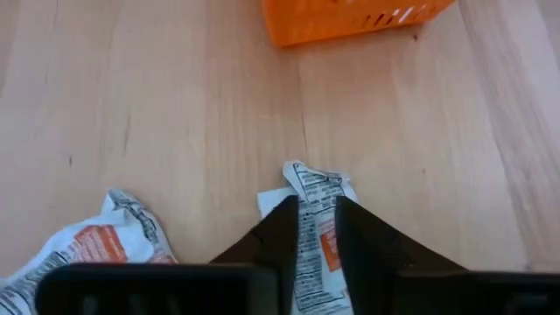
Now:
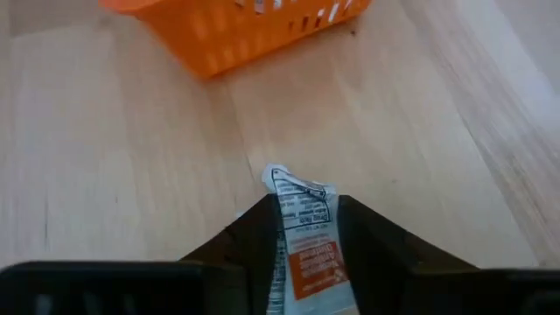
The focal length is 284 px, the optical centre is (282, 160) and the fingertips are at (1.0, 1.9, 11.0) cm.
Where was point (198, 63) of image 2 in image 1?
[281, 30]
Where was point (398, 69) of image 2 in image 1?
[447, 78]
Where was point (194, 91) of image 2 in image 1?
[268, 55]
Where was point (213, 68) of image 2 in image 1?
[293, 39]
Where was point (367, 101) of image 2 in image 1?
[415, 99]
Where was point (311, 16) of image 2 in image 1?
[386, 13]
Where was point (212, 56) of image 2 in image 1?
[296, 28]
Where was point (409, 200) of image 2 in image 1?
[430, 190]
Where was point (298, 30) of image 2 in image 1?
[371, 24]
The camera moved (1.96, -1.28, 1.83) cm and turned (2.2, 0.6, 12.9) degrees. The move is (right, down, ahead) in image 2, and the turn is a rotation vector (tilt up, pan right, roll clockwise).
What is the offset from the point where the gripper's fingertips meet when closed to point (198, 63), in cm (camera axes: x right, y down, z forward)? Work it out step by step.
In image 1: (281, 30)
Lens distortion: small
Without the rotation = (281, 30) rotated by (-2.2, -0.6, -12.9) degrees = (251, 47)
Parallax in x = 251 - 198 = 53 px
Pixels from centre = 251 - 282 = -31 px
Depth = (focal length × move right - pixels from centre × move ahead) / parallax = (284 × 1.96 - (-31) × 1.83) / 53 = (556.64 - (-56.73)) / 53 = 613.37 / 53 = 11.6 cm
Right of the camera = (x - centre x) × depth / focal length = (198 - 282) × 11.6 / 284 = -3.4 cm
Down from the camera = (y - centre y) × depth / focal length = (63 - 160) × 11.6 / 284 = -4.0 cm
From the fingertips = (right, down, depth) - fingertips = (-3.4, -4.0, 11.6) - (1.0, 1.9, 11.0) = (-4.4, -5.9, 0.6) cm
Between the fingers? no
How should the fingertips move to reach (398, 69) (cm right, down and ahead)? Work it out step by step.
In image 1: (447, 78)
Lens distortion: small
Without the rotation = (447, 78) rotated by (-2.2, -0.6, -12.9) degrees = (420, 56)
Parallax in x = 420 - 398 = 22 px
Pixels from centre = 420 - 282 = 138 px
Depth = (focal length × move right - pixels from centre × move ahead) / parallax = (284 × 1.96 - 138 × 1.83) / 22 = (556.64 - 252.54) / 22 = 304.1 / 22 = 13.8 cm
Right of the camera = (x - centre x) × depth / focal length = (398 - 282) × 13.8 / 284 = 5.6 cm
Down from the camera = (y - centre y) × depth / focal length = (69 - 160) × 13.8 / 284 = -4.4 cm
From the fingertips = (right, down, depth) - fingertips = (5.6, -4.4, 13.8) - (1.0, 1.9, 11.0) = (4.6, -6.3, 2.8) cm
Between the fingers? no
